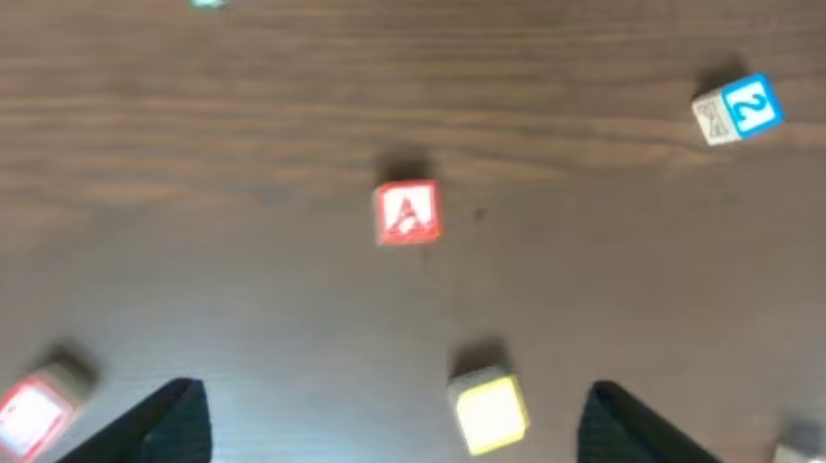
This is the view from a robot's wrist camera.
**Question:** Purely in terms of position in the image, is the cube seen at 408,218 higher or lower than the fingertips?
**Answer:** The cube seen at 408,218 is higher in the image.

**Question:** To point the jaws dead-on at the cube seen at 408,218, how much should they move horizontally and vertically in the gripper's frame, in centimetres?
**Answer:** Move the gripper 1.0 cm to the right and 8.6 cm down.

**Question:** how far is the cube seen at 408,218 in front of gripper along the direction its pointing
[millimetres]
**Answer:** About 216 mm along the axis.

